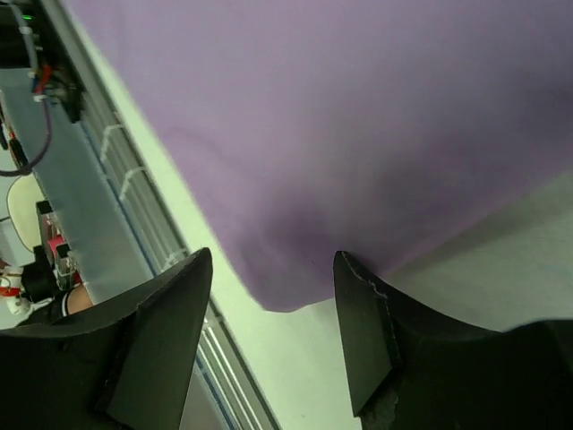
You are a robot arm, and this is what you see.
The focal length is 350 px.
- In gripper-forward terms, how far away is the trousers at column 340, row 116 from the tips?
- About 35 mm.
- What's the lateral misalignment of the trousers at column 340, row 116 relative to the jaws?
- Right by 27 mm.
